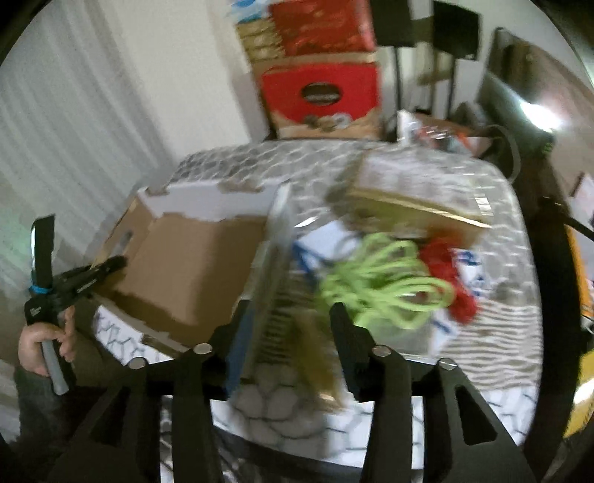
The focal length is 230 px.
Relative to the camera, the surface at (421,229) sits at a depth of 17.9 cm.
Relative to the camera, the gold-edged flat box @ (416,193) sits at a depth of 17.6 cm.
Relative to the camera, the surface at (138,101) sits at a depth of 31.0 cm.
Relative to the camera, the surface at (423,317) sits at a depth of 16.2 cm.
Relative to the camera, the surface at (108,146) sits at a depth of 35.2 cm.
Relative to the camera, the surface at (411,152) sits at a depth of 29.1 cm.
